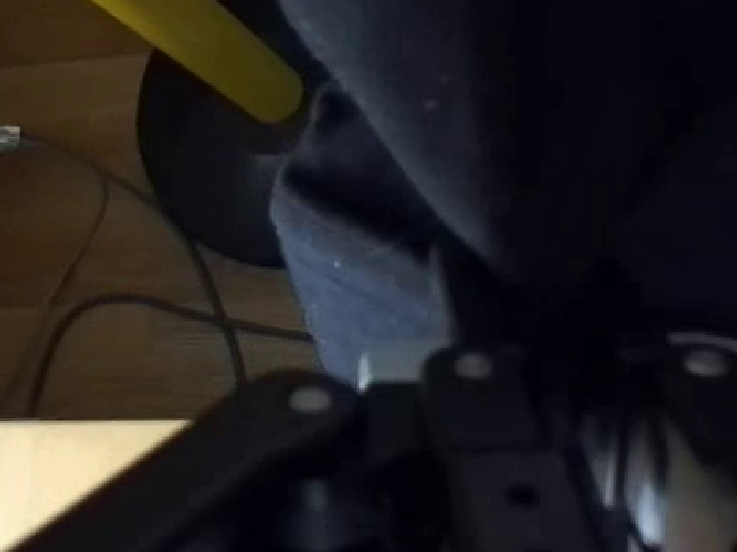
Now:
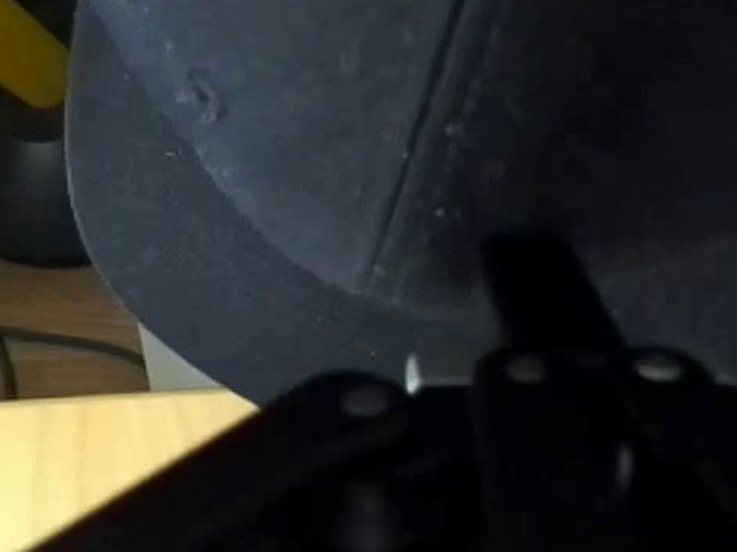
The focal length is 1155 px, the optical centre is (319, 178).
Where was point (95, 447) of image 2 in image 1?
hidden
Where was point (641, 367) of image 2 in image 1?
on the gripper
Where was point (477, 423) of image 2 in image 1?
on the gripper
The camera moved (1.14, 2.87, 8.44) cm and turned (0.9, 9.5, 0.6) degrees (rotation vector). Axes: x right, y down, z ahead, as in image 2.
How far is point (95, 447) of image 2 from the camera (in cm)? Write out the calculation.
Match in image 1: hidden, so can't triangulate
Estimated depth ≈ 31.5 cm
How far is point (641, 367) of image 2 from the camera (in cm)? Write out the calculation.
Match in image 1: it moves with the camera, so can't triangulate
Estimated depth ≈ 12.7 cm
